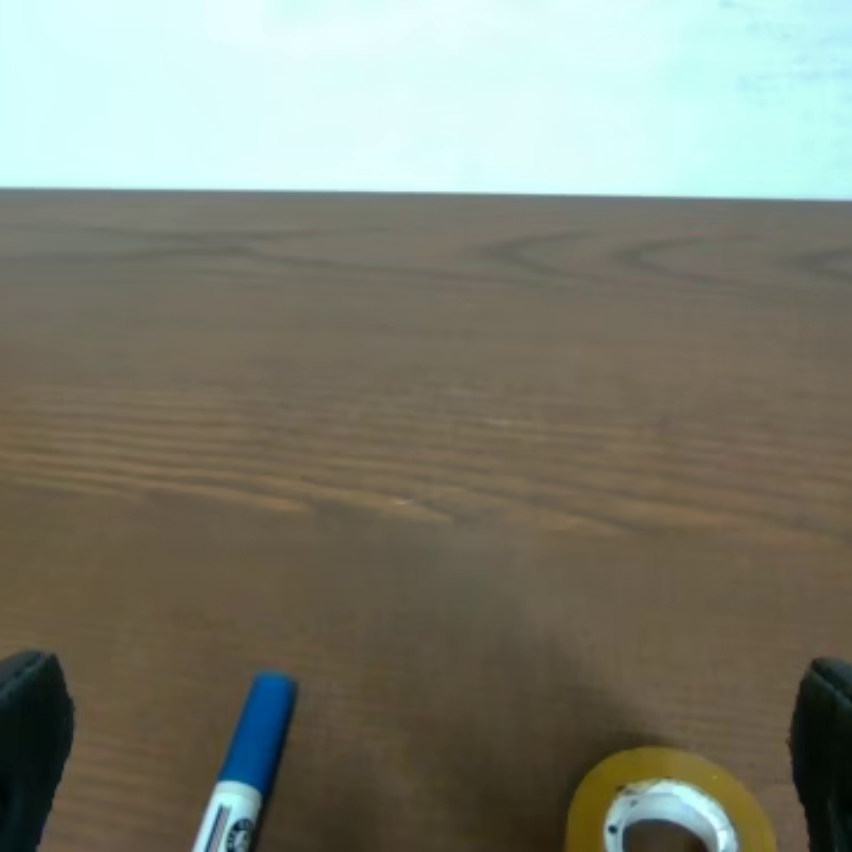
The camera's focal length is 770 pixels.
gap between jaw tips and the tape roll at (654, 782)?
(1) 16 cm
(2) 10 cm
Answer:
1
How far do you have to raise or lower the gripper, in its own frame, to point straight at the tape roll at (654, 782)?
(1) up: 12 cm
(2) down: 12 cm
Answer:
2
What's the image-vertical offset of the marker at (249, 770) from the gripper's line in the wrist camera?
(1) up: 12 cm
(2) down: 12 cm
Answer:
2
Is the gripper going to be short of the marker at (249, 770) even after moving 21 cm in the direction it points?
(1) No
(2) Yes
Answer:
1
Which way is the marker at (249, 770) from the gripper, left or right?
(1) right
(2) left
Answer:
2
